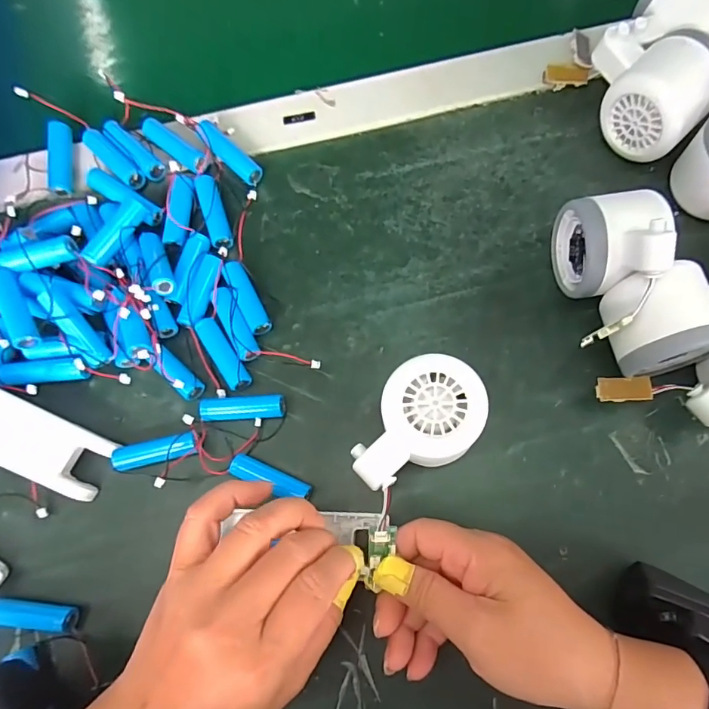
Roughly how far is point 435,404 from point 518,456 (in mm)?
80

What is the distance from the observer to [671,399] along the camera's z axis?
283mm

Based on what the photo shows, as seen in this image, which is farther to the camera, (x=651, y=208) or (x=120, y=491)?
(x=120, y=491)

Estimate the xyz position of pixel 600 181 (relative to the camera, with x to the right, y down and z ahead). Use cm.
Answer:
(18.1, -12.4, 34.1)

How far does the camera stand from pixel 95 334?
31.5 centimetres

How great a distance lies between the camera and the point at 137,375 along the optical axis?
0.325 m

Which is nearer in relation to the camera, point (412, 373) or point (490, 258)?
point (412, 373)

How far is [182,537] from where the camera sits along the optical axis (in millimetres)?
219

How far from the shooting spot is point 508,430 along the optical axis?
288 millimetres

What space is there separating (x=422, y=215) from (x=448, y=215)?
0.019m

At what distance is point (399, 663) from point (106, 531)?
0.200 meters

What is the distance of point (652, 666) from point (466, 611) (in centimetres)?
9.0

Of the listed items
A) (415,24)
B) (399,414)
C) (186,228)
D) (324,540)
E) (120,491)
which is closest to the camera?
(324,540)

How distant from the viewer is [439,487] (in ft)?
0.923

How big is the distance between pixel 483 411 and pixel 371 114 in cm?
24.8

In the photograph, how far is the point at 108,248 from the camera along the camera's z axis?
0.330m

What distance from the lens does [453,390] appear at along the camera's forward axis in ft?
0.820

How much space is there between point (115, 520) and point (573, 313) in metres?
0.328

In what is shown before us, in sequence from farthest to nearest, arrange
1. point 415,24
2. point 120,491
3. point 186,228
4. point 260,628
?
point 415,24 → point 186,228 → point 120,491 → point 260,628

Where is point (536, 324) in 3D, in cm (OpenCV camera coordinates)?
(12.5, -2.0, 31.0)

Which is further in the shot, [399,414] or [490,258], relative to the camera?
[490,258]

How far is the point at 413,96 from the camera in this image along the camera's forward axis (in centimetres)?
37.1

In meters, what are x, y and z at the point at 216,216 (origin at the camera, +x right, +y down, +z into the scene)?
(-0.090, -0.090, 0.343)
